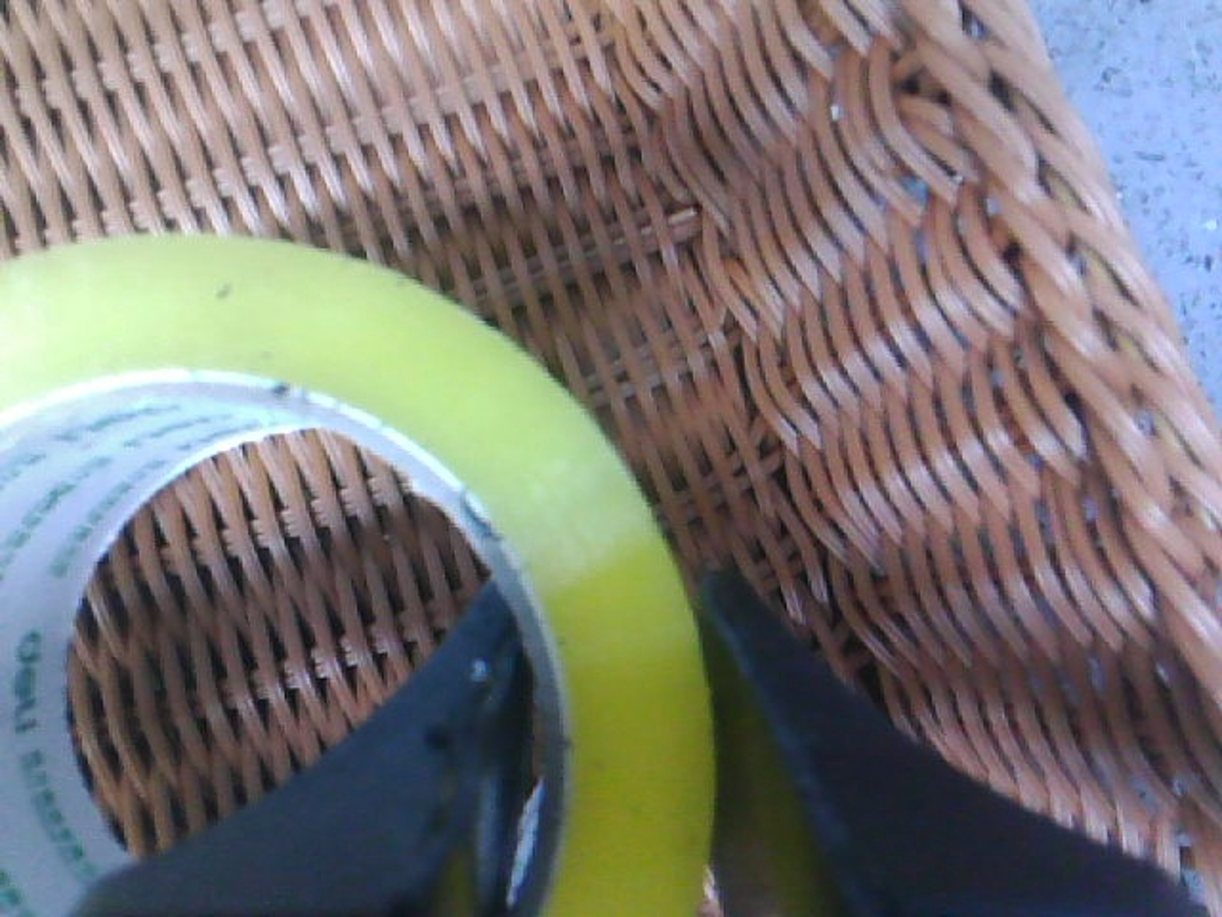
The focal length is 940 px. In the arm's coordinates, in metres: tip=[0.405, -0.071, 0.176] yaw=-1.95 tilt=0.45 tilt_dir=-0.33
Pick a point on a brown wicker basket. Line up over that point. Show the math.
Brown wicker basket: pixel (812, 239)
Going straight down, the gripper lands at: (609, 687)
Error right in the image ≈ 0.030 m
Error up in the image ≈ 0.066 m
Image right, in the arm's axes = (cos(yaw), sin(yaw)) = (cos(-1.95), sin(-1.95)) = (-0.370, -0.929)
Image up, in the arm's axes = (-sin(yaw), cos(yaw)) = (0.929, -0.370)
Move = error right · image right + error up · image up = 0.030 · (-0.370, -0.929) + 0.066 · (0.929, -0.370) = (0.050, -0.052) m
New position = tip + move = (0.405, -0.071) + (0.050, -0.052) = (0.455, -0.123) m
Distance to move = √(0.050² + (-0.052)²) = 0.072 m
Lined up to begin with (within 0.02 m)? 0.072 ≥ 0.02, so no
